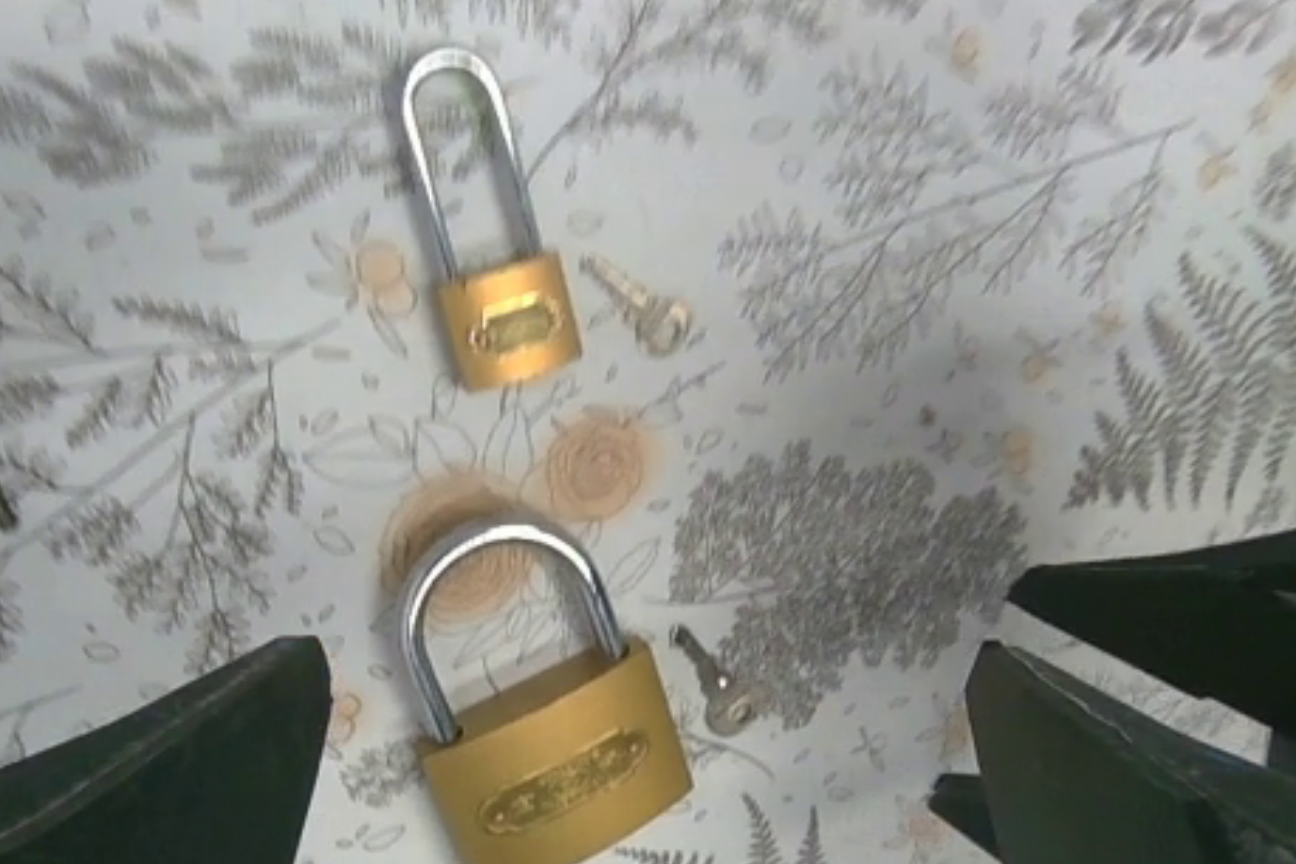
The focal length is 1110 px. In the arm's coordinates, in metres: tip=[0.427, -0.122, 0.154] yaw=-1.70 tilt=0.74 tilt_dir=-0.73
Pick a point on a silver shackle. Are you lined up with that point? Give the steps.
Silver shackle: at (458, 543)
Where the gripper would land if it went straight down: (398, 464)
Offset right in the image ≈ 0.012 m
Offset up in the image ≈ -0.019 m
Image right, in the arm's axes = (cos(yaw), sin(yaw)) = (cos(-1.70), sin(-1.70)) = (-0.129, -0.992)
Image up, in the arm's axes = (-sin(yaw), cos(yaw)) = (0.992, -0.129)
Move = offset right × image right + offset up × image up = 0.012 × (-0.129, -0.992) + (-0.019) × (0.992, -0.129) = (-0.020, -0.009) m
Target = tip + move = (0.427, -0.122) + (-0.020, -0.009) = (0.407, -0.131) m
Length of the move = √((-0.020)² + (-0.009)²) = 0.022 m
Lined up (within 0.02 m)? 0.022 ≥ 0.02, so no
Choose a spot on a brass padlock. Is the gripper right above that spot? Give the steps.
Brass padlock: at (546, 775)
Where the gripper would land if it went straight down: (398, 464)
Offset right in the image ≈ 0.030 m
Offset up in the image ≈ -0.083 m
Image right, in the arm's axes = (cos(yaw), sin(yaw)) = (cos(-1.70), sin(-1.70)) = (-0.129, -0.992)
Image up, in the arm's axes = (-sin(yaw), cos(yaw)) = (0.992, -0.129)
Move = offset right × image right + offset up × image up = 0.030 × (-0.129, -0.992) + (-0.083) × (0.992, -0.129) = (-0.086, -0.019) m
Target = tip + move = (0.427, -0.122) + (-0.086, -0.019) = (0.341, -0.141) m
Length of the move = √((-0.086)² + (-0.019)²) = 0.088 m
Lined up (within 0.02 m)? 0.088 ≥ 0.02, so no
